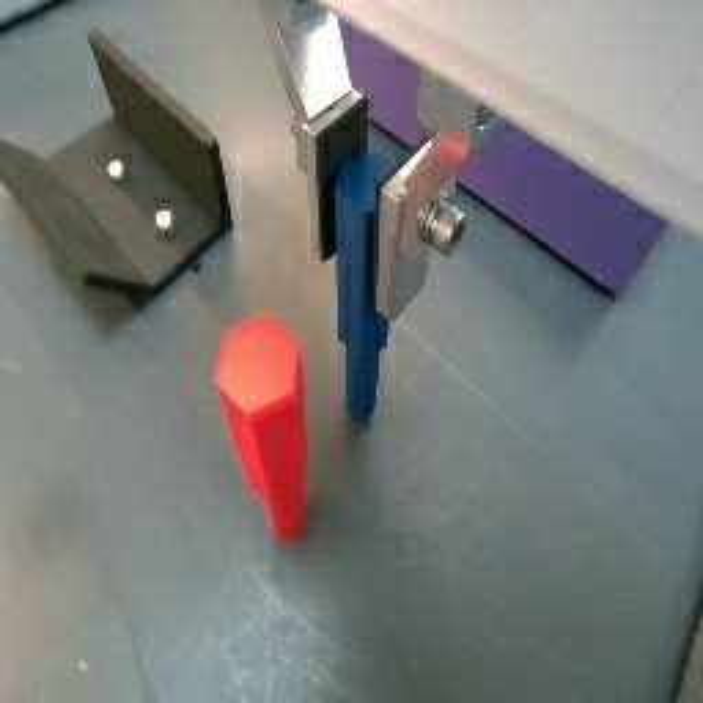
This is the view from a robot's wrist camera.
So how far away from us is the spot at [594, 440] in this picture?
8.4 in
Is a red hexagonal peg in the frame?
Yes
